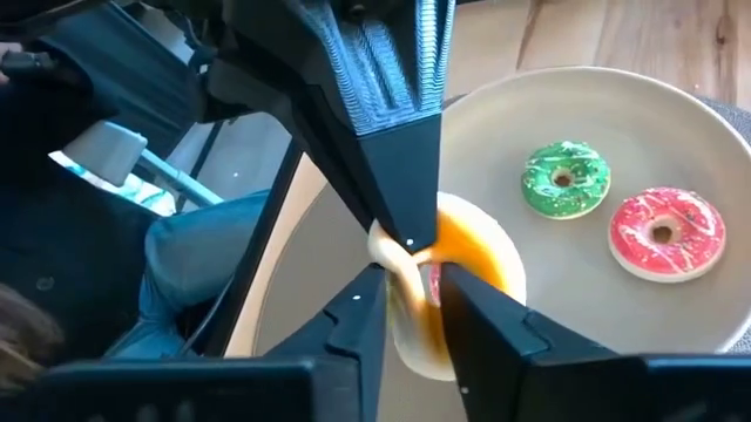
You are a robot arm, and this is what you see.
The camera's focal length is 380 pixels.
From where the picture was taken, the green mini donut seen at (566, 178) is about 23.2 centimeters away.
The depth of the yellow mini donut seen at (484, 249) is 10.8 centimeters.
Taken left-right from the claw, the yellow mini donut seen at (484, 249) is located 1.9 centimeters right.
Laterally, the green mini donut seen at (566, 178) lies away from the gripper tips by 10.3 centimeters right.
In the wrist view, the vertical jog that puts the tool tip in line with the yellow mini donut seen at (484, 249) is 0.9 centimeters up.
